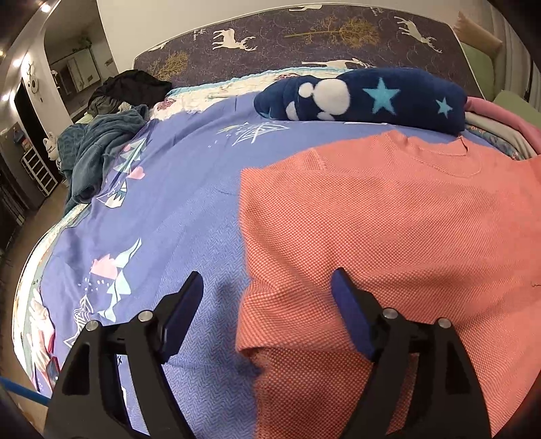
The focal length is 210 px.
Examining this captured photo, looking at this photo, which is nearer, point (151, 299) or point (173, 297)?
point (173, 297)

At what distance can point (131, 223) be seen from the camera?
1.125 ft

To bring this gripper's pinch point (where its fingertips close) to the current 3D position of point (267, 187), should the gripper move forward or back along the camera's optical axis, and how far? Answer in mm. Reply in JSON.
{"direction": "forward", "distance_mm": 32}

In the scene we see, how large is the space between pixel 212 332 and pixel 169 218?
0.154 metres

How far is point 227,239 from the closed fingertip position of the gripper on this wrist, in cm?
4.4

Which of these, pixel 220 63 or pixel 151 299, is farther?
pixel 220 63

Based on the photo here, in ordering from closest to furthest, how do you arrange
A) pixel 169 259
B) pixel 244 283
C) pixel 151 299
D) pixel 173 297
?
pixel 173 297
pixel 244 283
pixel 151 299
pixel 169 259

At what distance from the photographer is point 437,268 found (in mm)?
94

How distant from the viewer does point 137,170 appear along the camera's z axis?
50.0 centimetres

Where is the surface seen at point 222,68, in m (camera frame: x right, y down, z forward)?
(-0.210, -0.689, 0.752)

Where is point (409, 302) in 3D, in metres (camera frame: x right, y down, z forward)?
(0.077, 0.045, 0.088)

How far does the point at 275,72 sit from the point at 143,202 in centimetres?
61.1

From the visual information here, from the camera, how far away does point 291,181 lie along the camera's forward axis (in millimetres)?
164

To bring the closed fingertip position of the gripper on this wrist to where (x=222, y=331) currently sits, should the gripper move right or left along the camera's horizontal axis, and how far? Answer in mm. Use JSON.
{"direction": "left", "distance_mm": 26}

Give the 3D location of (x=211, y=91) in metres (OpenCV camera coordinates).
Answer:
(-0.218, -0.488, 0.661)

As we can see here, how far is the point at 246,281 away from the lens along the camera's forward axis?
126 millimetres

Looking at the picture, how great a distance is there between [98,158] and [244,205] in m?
0.635

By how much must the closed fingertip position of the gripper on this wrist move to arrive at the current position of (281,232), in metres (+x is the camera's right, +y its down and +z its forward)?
(0.009, -0.026, 0.002)

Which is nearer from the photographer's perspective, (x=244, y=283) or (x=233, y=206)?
(x=244, y=283)

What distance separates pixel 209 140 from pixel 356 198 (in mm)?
320

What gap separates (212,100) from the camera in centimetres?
61.0

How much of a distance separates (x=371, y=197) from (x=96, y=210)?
0.610 m

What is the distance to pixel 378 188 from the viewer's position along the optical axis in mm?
144

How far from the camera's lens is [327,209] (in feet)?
0.459

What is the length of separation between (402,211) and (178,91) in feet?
3.233

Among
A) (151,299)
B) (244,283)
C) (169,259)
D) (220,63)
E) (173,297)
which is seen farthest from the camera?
(220,63)

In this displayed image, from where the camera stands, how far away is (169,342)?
6.2 centimetres
